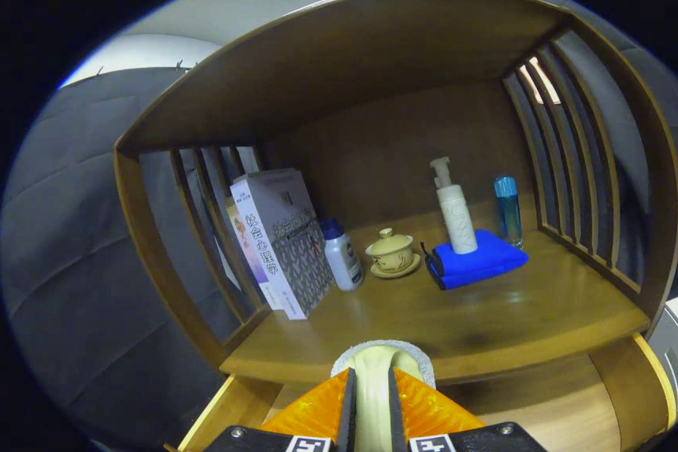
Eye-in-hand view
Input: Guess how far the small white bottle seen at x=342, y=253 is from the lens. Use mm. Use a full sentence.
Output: The camera sees the small white bottle seen at x=342, y=253 at a depth of 403 mm.
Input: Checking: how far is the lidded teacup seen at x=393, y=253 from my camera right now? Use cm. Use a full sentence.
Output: The distance between the lens and the lidded teacup seen at x=393, y=253 is 39.7 cm.
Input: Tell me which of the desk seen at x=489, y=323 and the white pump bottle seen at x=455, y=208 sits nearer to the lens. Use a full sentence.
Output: Between the desk seen at x=489, y=323 and the white pump bottle seen at x=455, y=208, the one more in the foreground is the desk.
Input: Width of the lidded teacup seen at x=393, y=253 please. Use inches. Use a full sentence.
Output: To fit around the lidded teacup seen at x=393, y=253, the fingers should spread 2.9 in.
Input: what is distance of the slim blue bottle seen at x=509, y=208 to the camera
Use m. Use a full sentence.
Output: The slim blue bottle seen at x=509, y=208 sits 0.358 m from the camera.
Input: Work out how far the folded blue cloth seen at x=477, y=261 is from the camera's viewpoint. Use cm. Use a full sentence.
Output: Seen from the camera, the folded blue cloth seen at x=477, y=261 lies at a depth of 35.3 cm.
